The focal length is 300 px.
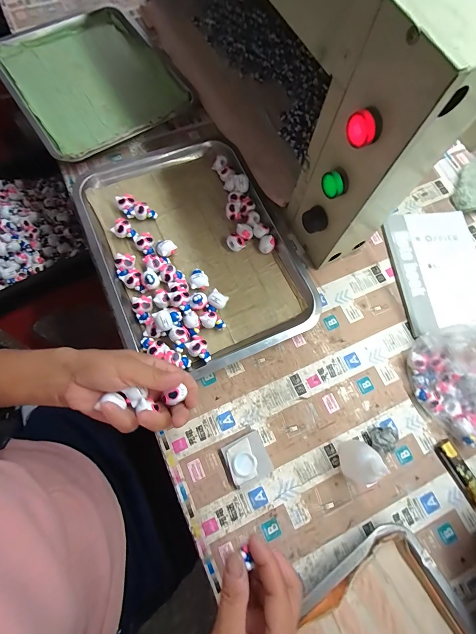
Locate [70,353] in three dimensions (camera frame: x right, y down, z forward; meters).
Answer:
(-0.169, 0.037, 0.304)

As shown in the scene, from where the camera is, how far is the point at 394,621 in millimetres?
332

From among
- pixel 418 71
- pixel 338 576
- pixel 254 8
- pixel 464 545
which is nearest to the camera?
pixel 418 71

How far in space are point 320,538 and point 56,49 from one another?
0.89 meters

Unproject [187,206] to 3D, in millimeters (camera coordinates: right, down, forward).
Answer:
(-79, -171, 469)

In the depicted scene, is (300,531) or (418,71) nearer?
(418,71)

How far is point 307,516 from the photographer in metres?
0.36

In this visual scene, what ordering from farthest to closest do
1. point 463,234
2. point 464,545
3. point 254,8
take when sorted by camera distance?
point 254,8, point 463,234, point 464,545

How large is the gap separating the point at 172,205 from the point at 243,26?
0.37m

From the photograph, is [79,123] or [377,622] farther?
[79,123]

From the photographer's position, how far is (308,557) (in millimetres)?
347

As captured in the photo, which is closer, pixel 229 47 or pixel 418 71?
pixel 418 71

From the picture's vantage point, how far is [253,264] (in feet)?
1.45

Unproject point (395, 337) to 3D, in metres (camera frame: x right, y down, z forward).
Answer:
(0.224, 0.029, 0.429)

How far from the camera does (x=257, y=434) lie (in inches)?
14.69

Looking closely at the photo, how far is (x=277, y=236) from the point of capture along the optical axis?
0.45 metres

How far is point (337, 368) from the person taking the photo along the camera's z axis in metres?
0.41

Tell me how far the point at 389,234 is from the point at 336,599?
468mm

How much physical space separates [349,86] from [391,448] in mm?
389

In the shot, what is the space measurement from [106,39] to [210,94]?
236 mm

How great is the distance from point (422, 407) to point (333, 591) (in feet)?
0.77

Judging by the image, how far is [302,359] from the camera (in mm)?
411

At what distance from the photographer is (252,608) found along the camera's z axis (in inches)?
10.36
